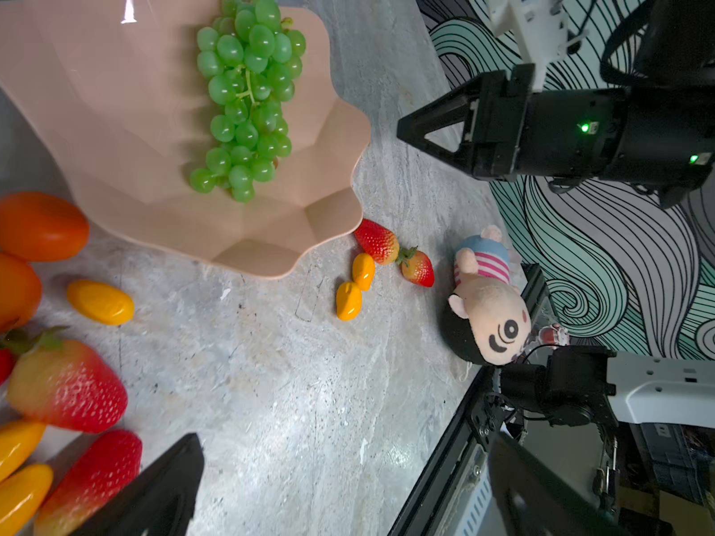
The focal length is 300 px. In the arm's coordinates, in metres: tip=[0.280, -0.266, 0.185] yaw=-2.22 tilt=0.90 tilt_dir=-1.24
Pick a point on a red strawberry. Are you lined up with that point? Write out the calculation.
Red strawberry: pixel (101, 473)
Where the gripper would land if lowered straight down: (210, 394)
Gap right in the picture ≈ -0.060 m
Gap up in the picture ≈ -0.035 m
Picture right, in the arm's axes = (cos(yaw), sin(yaw)) = (cos(-2.22), sin(-2.22)) = (-0.605, -0.797)
Picture up, in the arm's axes = (-sin(yaw), cos(yaw)) = (0.797, -0.605)
Move = gap right × picture right + gap up × picture up = -0.060 × (-0.605, -0.797) + (-0.035) × (0.797, -0.605) = (0.008, 0.069) m
Goal = tip + move = (0.280, -0.266) + (0.008, 0.069) = (0.288, -0.197) m
Length of the move = √(0.008² + 0.069²) = 0.069 m
Lined up (within 0.02 m)? 0.069 ≥ 0.02, so no
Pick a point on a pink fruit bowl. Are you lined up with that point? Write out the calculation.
Pink fruit bowl: pixel (92, 64)
Where the gripper would land if lowered straight down: (210, 394)
Gap right in the picture ≈ -0.100 m
Gap up in the picture ≈ 0.200 m
Picture right, in the arm's axes = (cos(yaw), sin(yaw)) = (cos(-2.22), sin(-2.22)) = (-0.605, -0.797)
Picture up, in the arm's axes = (-sin(yaw), cos(yaw)) = (0.797, -0.605)
Move = gap right × picture right + gap up × picture up = -0.100 × (-0.605, -0.797) + 0.200 × (0.797, -0.605) = (0.220, -0.041) m
Goal = tip + move = (0.280, -0.266) + (0.220, -0.041) = (0.500, -0.307) m
Length of the move = √(0.220² + (-0.041)²) = 0.224 m
Lined up (within 0.02 m)? 0.224 ≥ 0.02, so no
